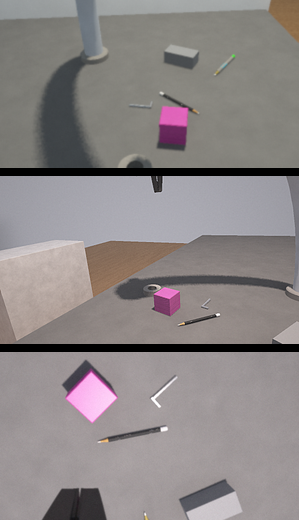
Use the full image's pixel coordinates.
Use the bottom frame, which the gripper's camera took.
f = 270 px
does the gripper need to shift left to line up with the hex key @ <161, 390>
no
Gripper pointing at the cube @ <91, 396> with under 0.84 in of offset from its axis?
yes
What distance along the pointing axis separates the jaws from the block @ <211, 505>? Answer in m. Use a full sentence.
Counting only the direction the gripper points, the block @ <211, 505> is ahead of the jaw tips by 0.302 m.
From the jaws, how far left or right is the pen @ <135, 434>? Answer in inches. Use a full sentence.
The lateral move that lines the hand up with the pen @ <135, 434> is 2.7 in right.
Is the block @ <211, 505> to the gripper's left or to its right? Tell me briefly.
Measured against the claw, the block @ <211, 505> lies right.
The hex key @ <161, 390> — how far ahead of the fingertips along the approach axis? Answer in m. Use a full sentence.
Only counting the approach direction, the hex key @ <161, 390> is forward of the fingertip plane by 0.327 m.
